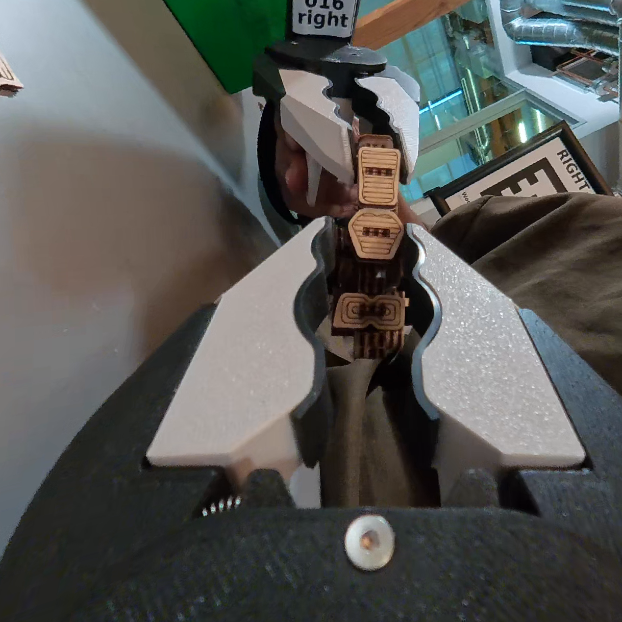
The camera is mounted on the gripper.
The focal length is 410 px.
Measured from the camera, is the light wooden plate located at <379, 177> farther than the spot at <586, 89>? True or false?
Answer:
False
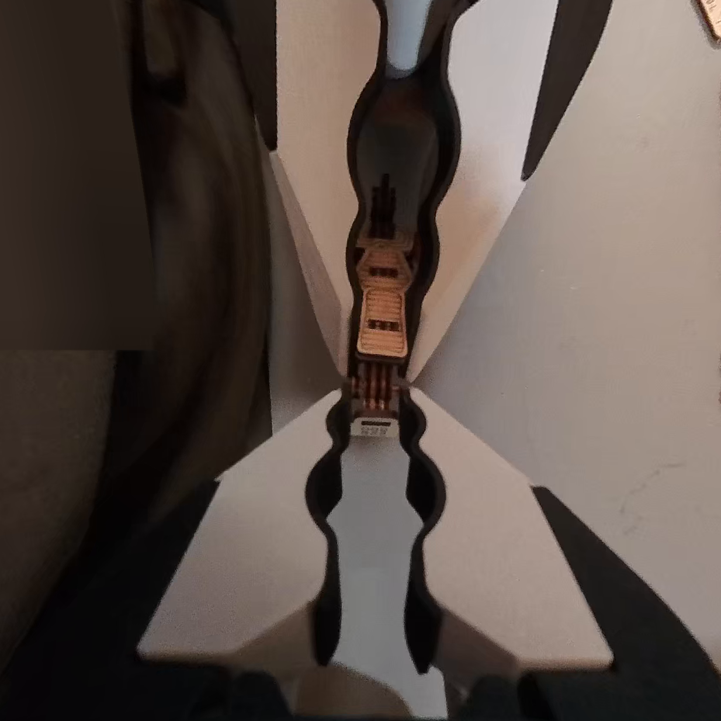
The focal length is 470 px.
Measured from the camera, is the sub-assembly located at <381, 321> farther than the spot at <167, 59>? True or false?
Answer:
False
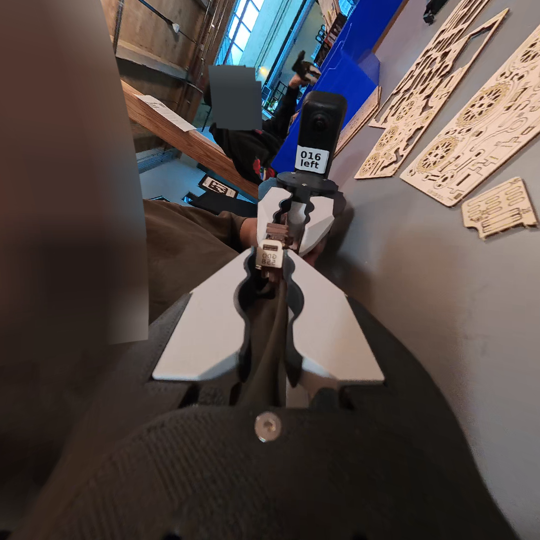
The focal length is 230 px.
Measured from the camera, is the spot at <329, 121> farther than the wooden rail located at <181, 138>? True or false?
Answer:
False
